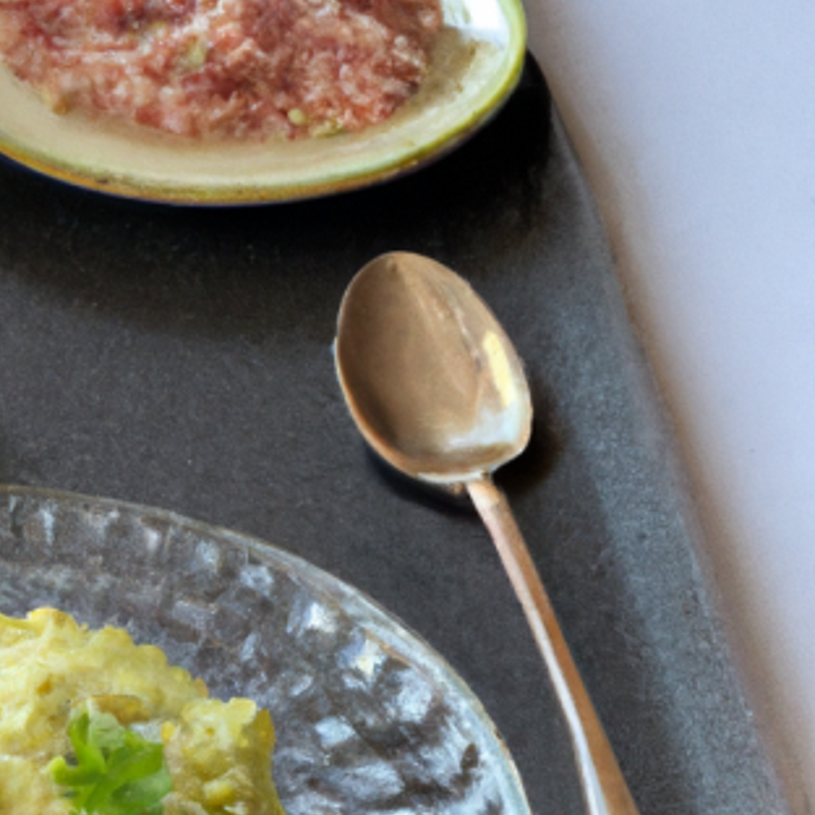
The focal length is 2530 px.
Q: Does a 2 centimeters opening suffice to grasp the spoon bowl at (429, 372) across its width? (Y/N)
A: N
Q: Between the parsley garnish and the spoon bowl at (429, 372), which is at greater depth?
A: The spoon bowl, by depth.
